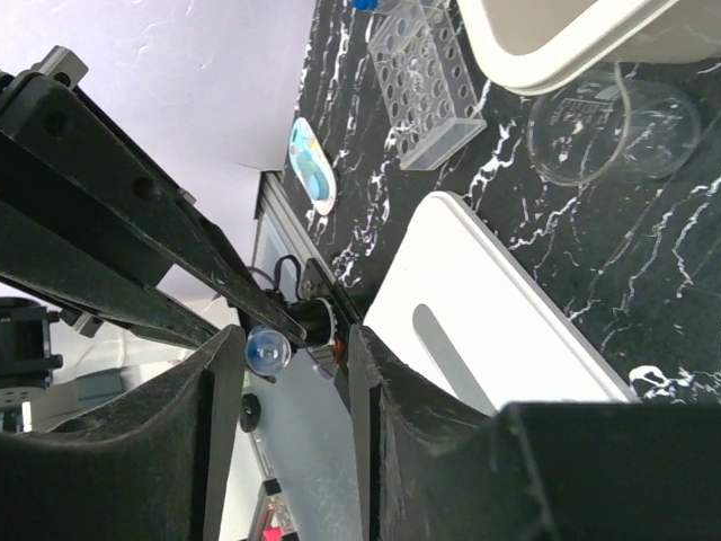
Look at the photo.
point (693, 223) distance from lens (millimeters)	277
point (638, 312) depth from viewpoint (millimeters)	306
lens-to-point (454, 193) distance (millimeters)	433
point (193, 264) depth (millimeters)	171
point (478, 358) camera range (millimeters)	408
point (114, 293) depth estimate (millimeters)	161
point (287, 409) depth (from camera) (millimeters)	850
